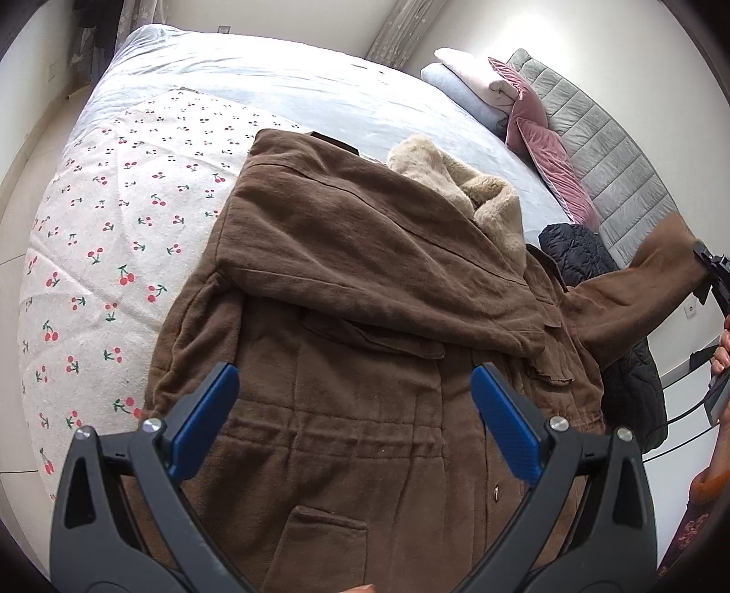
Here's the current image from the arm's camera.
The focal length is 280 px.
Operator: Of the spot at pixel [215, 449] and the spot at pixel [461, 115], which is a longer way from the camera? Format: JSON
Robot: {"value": "spot at pixel [461, 115]"}
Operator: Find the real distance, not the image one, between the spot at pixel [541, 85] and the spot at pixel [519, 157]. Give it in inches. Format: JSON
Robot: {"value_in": 24.8}
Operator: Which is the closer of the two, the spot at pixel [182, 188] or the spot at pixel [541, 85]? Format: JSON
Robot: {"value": "spot at pixel [182, 188]"}
